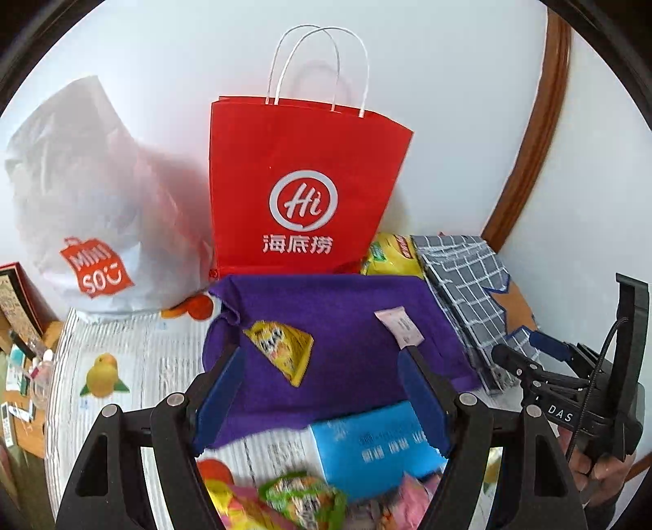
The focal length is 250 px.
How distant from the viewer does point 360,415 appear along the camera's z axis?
0.215m

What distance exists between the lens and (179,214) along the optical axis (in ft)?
0.941

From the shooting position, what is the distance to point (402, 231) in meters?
0.531

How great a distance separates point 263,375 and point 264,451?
92 mm

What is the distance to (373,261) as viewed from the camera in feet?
1.370

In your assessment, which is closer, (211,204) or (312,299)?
(211,204)

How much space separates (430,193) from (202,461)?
1.954 ft

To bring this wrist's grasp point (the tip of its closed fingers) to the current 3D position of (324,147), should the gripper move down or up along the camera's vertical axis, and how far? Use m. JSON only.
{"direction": "up", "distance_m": 0.182}

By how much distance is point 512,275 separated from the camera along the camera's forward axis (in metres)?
0.558

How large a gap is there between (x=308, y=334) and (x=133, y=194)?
0.883ft

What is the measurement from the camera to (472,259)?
1.571 feet

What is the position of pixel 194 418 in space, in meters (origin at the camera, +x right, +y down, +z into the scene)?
(-0.040, 0.042, 0.063)

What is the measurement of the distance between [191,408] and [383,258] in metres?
0.399

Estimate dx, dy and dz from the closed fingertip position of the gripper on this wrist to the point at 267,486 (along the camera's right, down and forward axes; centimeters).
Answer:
(-4.7, 14.6, 3.4)

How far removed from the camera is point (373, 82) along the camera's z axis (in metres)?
0.293

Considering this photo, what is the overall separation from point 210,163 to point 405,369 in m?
0.258

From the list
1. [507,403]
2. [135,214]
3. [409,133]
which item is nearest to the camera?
[135,214]

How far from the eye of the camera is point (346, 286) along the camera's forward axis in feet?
1.292

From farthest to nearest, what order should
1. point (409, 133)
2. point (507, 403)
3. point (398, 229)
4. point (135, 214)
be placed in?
point (398, 229) > point (507, 403) > point (409, 133) > point (135, 214)

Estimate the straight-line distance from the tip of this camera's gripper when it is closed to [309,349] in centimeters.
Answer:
19.2

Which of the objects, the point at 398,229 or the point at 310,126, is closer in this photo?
the point at 310,126

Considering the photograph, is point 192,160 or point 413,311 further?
point 413,311

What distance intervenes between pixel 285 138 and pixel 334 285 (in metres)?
0.228

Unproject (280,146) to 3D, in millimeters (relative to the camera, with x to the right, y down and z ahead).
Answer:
(-43, -144, 233)

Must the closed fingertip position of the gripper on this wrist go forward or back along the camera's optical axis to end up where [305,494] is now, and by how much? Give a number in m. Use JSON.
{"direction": "forward", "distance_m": 0.019}

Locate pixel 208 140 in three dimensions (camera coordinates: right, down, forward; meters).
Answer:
(-0.165, -0.208, 0.295)

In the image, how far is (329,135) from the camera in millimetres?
235
